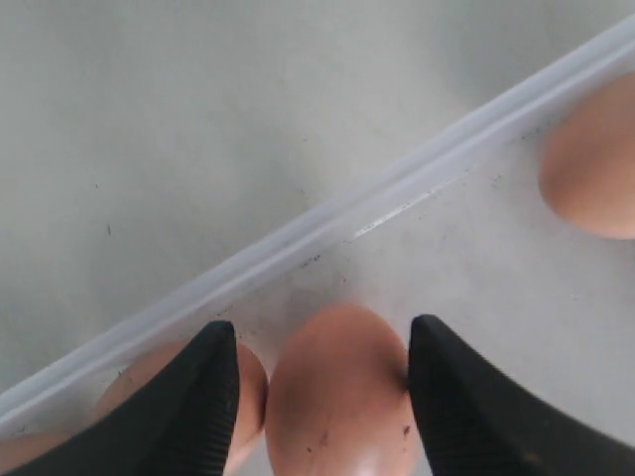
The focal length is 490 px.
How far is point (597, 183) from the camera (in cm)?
12.2
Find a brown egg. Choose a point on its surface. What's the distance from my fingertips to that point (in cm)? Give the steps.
Where the fingertips would meet: pixel (322, 356), depth: about 12.0 cm
Brown egg: pixel (587, 174), depth: about 12.3 cm
Forward = object depth - fingertip depth = 12.3 - 12.0 = 0.3 cm
Right of the fingertips: about 6.6 cm
Down from the fingertips: about -4.5 cm
Straight-line distance = sqrt(forward^2 + right^2 + down^2) = sqrt(0.3^2 + 6.6^2 + (-4.5)^2) = 8.0 cm
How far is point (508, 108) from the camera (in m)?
0.164
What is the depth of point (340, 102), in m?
0.172
